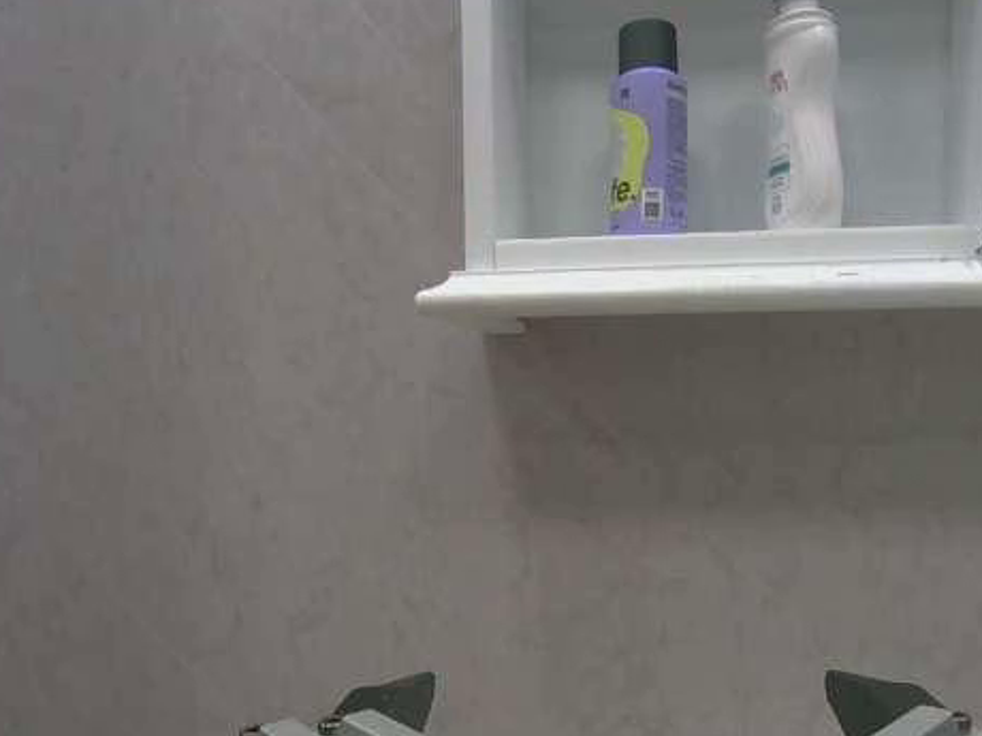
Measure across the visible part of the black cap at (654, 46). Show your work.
Actual size ≈ 3.2 cm
Endpoints: (620, 46), (677, 46)
Size in pixels = 677 - 620 = 57 px
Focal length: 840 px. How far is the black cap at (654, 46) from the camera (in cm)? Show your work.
Depth = focal length × actual size / size in pixels = 840 × 3.2 / 57 = 47.2 cm
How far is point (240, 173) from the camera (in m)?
0.591
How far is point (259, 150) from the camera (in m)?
0.588
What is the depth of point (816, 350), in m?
0.541
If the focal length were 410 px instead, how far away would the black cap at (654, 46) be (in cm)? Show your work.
Depth = focal length × actual size / size in pixels = 410 × 3.2 / 57 = 23.0 cm
